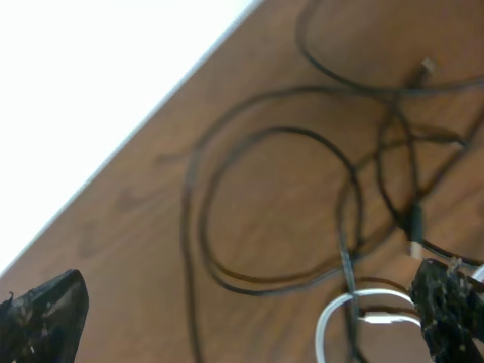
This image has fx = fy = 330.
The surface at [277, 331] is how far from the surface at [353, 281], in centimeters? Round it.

about 8 centimeters

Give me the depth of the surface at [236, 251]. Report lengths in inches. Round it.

about 13 inches

